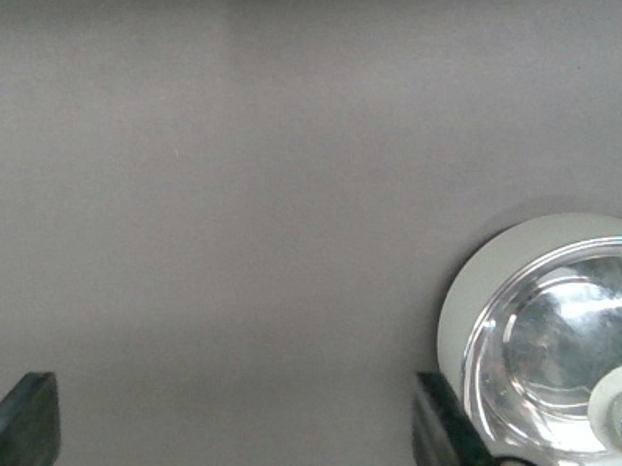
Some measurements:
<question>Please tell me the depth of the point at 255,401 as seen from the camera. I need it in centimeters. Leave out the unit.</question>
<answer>66.5</answer>
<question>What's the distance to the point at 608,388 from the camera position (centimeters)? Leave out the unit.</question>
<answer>46.8</answer>
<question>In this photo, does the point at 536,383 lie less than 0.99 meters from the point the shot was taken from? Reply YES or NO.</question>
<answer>YES</answer>
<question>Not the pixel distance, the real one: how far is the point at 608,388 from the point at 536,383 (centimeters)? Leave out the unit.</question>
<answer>13.8</answer>
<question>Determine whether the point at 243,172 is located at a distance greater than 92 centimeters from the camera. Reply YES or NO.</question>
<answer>NO</answer>
